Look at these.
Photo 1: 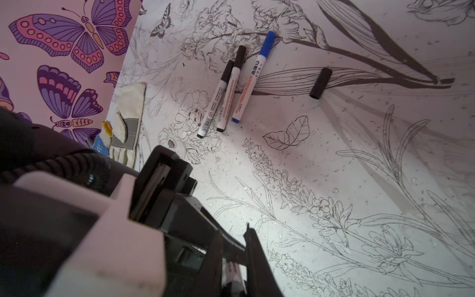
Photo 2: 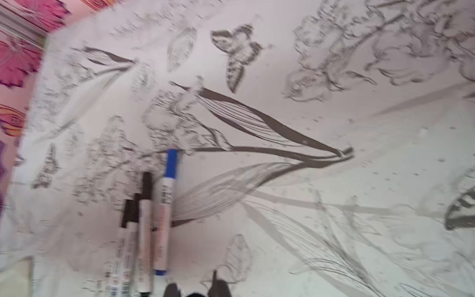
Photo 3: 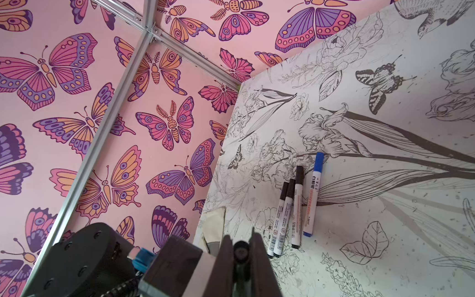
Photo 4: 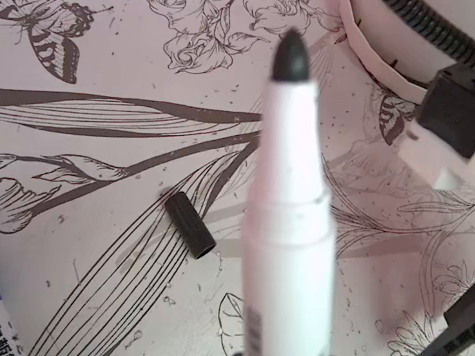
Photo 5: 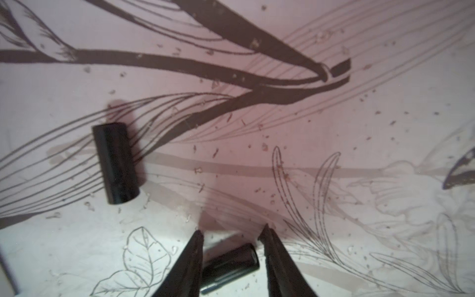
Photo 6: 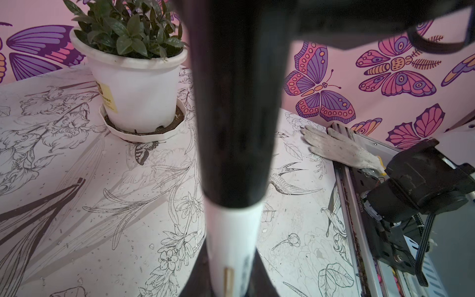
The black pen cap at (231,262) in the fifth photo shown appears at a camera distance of 0.095 m.
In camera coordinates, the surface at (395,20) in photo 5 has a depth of 0.069 m.
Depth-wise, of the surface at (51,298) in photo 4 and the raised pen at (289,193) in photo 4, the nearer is the raised pen at (289,193) in photo 4.
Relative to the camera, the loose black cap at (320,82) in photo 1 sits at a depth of 0.208 m.
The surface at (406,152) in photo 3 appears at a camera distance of 0.242 m.
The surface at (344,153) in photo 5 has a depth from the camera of 0.083 m.
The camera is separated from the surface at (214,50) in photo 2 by 0.387 m.
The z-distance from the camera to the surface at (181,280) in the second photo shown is 0.333 m.
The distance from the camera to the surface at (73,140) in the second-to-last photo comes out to 0.083 m.
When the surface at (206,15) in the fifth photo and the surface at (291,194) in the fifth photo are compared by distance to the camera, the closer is the surface at (206,15) in the fifth photo.
